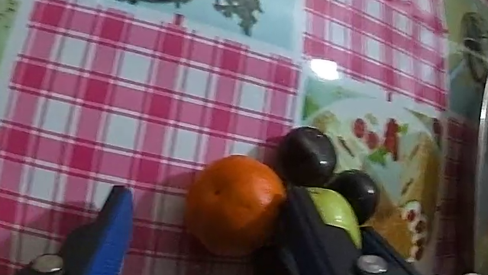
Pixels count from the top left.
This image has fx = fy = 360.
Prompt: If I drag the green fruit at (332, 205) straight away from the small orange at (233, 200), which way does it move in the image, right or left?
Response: right

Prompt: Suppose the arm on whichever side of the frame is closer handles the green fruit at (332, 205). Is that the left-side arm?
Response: no

